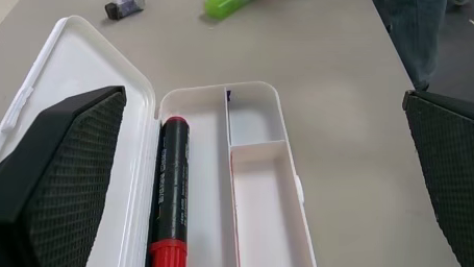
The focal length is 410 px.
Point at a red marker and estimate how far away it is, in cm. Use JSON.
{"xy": [168, 249], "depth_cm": 21.0}
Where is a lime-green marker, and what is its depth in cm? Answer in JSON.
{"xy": [221, 4], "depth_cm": 39.7}
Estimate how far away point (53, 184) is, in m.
0.065
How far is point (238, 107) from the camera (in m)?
0.295
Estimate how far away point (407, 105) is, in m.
0.100
